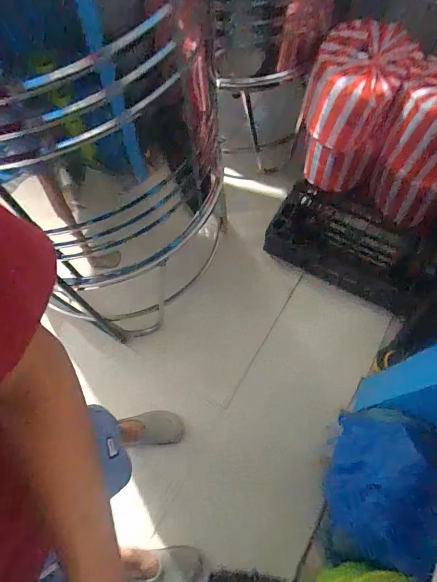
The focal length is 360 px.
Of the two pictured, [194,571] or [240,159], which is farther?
[240,159]

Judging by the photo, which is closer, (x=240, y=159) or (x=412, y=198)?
(x=412, y=198)

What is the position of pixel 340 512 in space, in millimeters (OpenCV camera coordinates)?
(334, 605, 993)

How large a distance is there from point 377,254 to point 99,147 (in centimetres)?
105.3

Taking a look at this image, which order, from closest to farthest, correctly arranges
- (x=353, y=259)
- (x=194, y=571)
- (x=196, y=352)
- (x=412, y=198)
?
1. (x=194, y=571)
2. (x=412, y=198)
3. (x=353, y=259)
4. (x=196, y=352)

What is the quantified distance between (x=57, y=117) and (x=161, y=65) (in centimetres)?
18.5

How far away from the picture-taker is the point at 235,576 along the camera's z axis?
1058 millimetres

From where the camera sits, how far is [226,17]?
94.8 cm

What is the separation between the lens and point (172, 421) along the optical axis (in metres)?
1.17

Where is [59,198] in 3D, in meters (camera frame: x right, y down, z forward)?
(-0.324, -0.188, 0.741)

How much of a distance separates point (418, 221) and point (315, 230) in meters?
0.35

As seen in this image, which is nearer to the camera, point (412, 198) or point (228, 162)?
point (412, 198)

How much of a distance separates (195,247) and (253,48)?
67.9cm

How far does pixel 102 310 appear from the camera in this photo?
116.2 centimetres

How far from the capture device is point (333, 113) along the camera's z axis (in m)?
1.17

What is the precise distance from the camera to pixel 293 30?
1137 mm

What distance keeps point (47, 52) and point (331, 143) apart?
99.7cm

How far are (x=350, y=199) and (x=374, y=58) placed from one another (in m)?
0.46

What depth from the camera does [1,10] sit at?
464 millimetres

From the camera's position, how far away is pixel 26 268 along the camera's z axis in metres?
0.23

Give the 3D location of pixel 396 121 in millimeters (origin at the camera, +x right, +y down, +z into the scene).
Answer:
(555, -528, 1133)

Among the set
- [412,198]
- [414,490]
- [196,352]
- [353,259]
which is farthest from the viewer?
[196,352]

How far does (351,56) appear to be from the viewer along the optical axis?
1.08 metres
